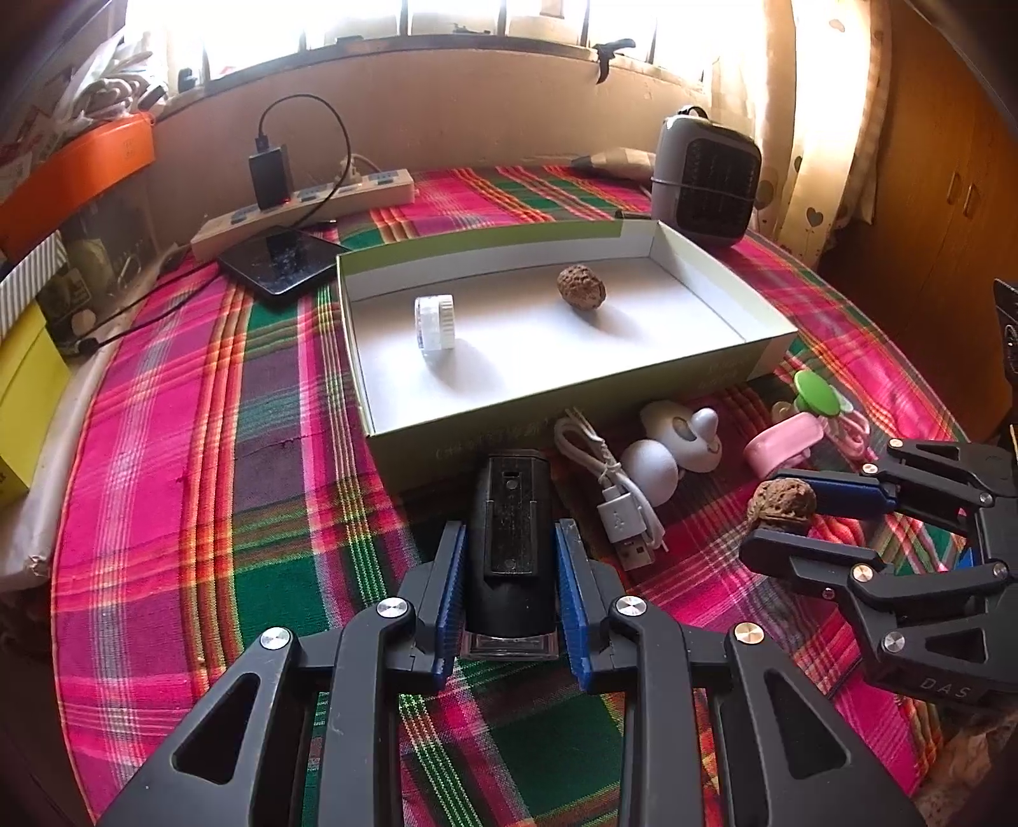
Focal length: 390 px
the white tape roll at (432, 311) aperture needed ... 1.9cm
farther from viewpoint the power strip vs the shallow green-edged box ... the power strip
